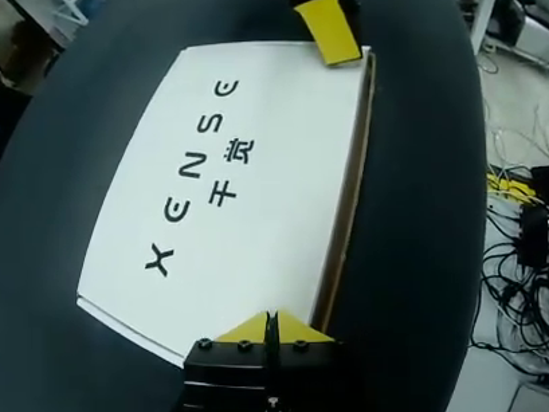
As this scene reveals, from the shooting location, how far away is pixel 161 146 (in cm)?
16.1

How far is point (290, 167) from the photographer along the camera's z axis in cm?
13.6

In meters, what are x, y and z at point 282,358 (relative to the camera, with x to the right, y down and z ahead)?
(0.003, 0.046, 0.076)

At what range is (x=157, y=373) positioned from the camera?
0.16 metres

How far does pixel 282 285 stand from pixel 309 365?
48 mm

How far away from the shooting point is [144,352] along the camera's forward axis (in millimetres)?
163

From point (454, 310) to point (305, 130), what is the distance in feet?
0.42

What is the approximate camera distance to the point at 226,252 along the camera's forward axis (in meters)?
0.13

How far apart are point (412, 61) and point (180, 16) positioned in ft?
0.97

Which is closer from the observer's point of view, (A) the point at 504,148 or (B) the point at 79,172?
(B) the point at 79,172

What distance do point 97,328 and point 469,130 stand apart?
316mm

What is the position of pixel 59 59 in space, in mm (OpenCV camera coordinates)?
(-456, -319, 411)

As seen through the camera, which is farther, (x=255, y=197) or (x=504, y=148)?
(x=504, y=148)

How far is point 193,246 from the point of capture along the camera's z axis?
13.3 cm

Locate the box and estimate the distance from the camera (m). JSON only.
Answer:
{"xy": [234, 173], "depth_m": 0.142}

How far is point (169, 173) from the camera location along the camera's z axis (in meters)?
0.15

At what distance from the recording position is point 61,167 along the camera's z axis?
0.26 m

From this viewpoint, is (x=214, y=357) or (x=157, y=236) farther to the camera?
(x=157, y=236)
